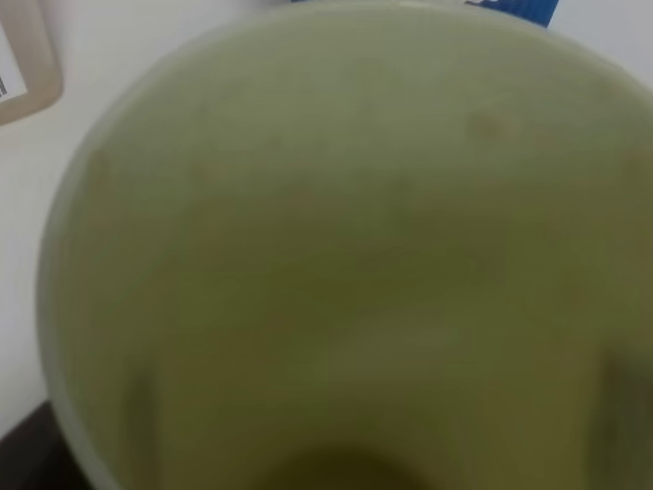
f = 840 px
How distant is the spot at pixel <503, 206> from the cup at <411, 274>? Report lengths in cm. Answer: 2.4 cm.
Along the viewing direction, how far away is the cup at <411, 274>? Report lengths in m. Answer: 0.147 m.
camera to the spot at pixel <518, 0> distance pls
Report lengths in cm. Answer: 18.6 cm.
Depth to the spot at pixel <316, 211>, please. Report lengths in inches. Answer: 5.3 in.
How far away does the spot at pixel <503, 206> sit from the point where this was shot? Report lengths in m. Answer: 0.129 m.
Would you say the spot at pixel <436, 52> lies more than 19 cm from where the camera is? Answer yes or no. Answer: No.
